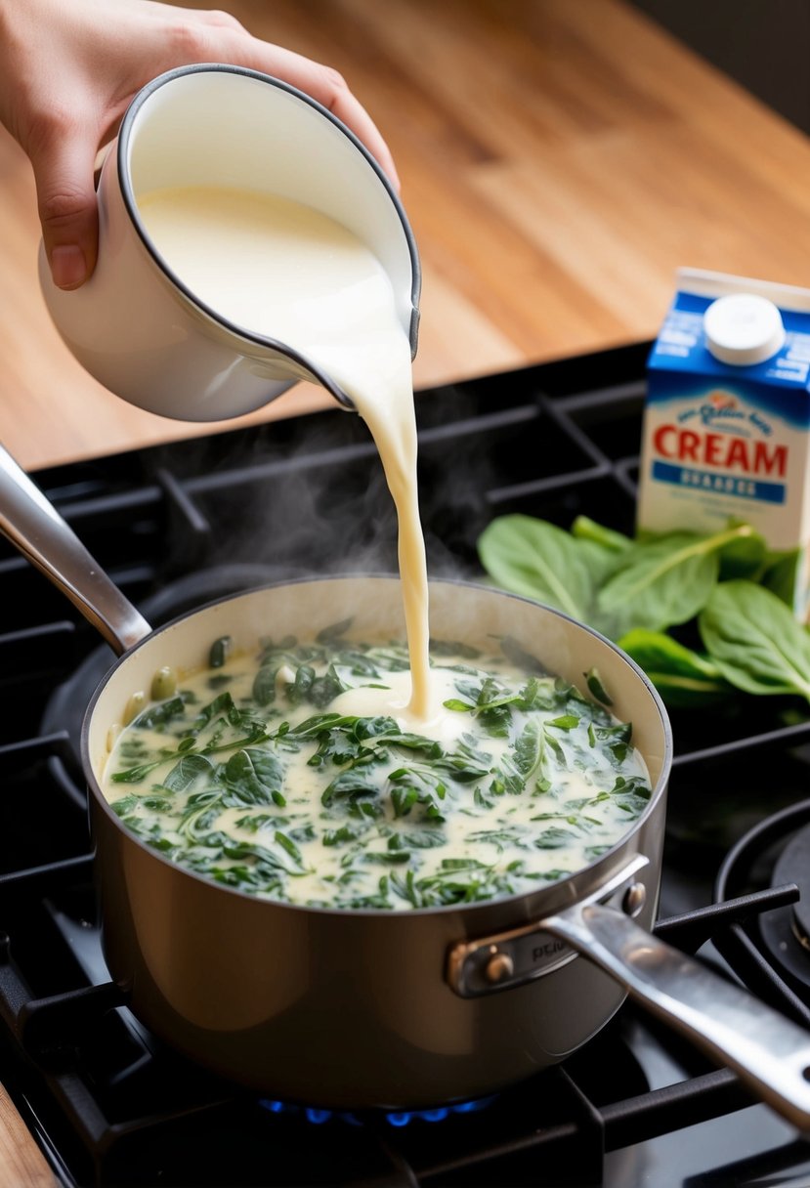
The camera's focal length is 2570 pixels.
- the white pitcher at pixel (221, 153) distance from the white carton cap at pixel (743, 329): 10.4 inches
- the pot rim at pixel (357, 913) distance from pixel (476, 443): 18.3 inches
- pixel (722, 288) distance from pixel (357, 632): 9.7 inches
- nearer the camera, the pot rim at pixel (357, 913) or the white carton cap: the pot rim
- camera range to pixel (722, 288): 46.1 inches
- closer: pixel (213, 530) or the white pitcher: the white pitcher
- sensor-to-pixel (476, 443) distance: 49.5 inches
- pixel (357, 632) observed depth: 42.2 inches
